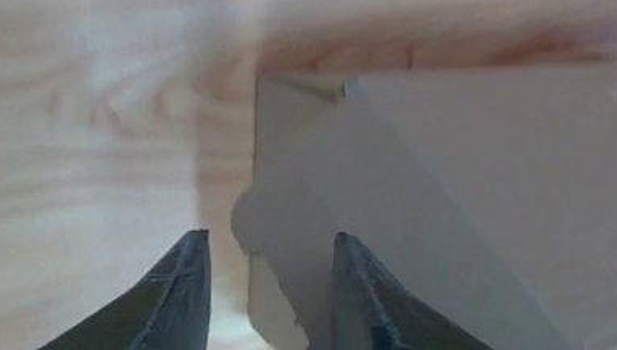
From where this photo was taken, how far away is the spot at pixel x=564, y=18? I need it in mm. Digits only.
292
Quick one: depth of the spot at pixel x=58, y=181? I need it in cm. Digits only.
20.3
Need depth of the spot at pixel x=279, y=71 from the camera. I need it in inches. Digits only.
9.1
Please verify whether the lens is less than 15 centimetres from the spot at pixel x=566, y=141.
No.
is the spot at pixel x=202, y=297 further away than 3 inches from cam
Yes.
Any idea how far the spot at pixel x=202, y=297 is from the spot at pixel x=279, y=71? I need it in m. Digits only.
0.119
